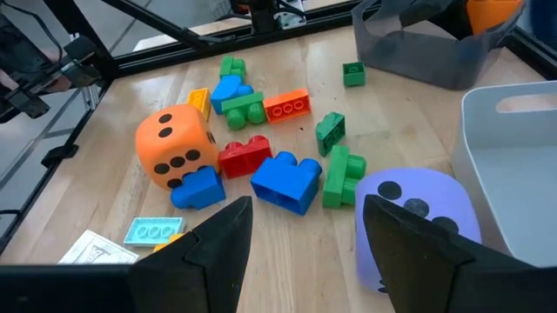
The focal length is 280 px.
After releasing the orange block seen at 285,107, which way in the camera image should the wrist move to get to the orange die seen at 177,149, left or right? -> left
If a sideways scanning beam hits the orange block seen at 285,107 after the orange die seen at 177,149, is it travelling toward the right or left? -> right
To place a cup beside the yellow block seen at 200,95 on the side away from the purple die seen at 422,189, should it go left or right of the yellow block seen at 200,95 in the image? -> left
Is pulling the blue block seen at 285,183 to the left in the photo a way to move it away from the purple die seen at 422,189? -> yes
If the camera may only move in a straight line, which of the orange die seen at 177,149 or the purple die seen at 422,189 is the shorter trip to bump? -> the purple die
